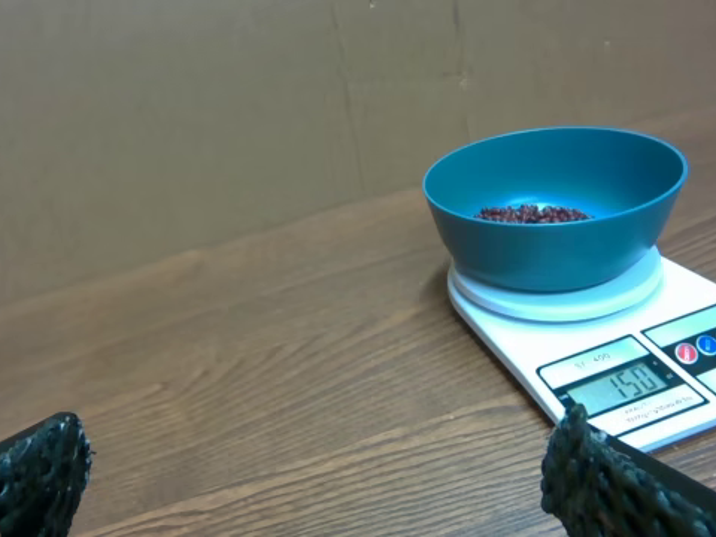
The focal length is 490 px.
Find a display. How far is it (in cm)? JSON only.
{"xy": [630, 382], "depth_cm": 27.0}
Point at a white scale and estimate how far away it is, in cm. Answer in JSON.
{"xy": [649, 348], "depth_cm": 28.6}
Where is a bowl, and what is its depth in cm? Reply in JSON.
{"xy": [610, 172], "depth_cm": 37.1}
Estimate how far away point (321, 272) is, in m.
0.487
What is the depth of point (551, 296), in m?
0.317
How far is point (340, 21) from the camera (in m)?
0.532
